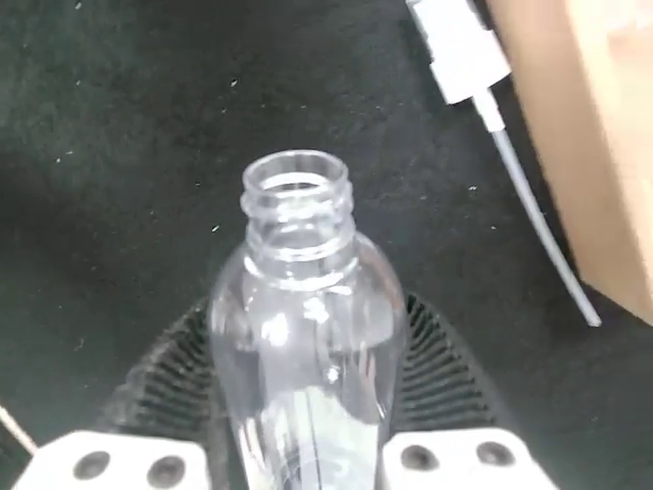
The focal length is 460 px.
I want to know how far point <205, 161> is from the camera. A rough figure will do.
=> 19 centimetres
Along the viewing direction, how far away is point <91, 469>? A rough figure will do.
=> 8 centimetres
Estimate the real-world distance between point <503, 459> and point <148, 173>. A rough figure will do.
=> 16 centimetres
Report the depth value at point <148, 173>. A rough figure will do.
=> 19 centimetres
